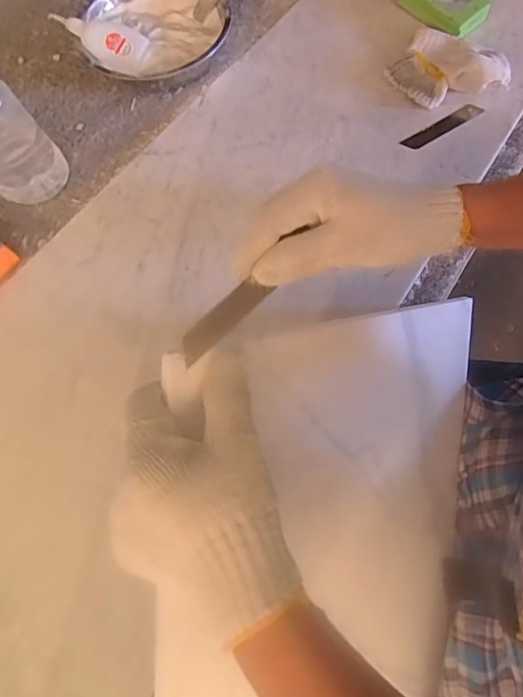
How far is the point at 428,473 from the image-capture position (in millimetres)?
507

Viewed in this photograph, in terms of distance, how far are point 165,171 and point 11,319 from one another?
0.606ft

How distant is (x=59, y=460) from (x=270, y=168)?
30.5 centimetres

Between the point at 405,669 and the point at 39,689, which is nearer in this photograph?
the point at 39,689

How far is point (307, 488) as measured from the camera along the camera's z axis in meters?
0.407

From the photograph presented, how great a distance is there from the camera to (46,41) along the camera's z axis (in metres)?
0.605

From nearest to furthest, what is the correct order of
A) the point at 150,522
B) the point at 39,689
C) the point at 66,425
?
1. the point at 150,522
2. the point at 39,689
3. the point at 66,425

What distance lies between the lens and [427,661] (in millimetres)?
566

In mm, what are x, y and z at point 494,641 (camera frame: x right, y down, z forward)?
(205, 241, 484)

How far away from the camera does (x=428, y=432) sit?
19.40 inches

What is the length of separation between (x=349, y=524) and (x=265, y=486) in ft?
0.553

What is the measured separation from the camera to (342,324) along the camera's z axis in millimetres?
391

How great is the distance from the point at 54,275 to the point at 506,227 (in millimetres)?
384

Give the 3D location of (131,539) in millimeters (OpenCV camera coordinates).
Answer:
(-60, 90, 314)

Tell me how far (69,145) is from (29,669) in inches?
17.02

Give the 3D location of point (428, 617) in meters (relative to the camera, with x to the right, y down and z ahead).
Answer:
(0.168, 0.247, 0.550)

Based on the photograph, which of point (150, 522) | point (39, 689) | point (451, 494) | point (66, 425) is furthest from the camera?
point (451, 494)

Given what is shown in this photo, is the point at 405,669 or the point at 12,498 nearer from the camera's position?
the point at 12,498

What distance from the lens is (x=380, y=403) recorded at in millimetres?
440

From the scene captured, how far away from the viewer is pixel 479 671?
49.8cm

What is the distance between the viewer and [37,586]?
1.468 feet

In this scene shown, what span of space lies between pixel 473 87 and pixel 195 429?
439 mm

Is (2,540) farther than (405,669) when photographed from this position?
No
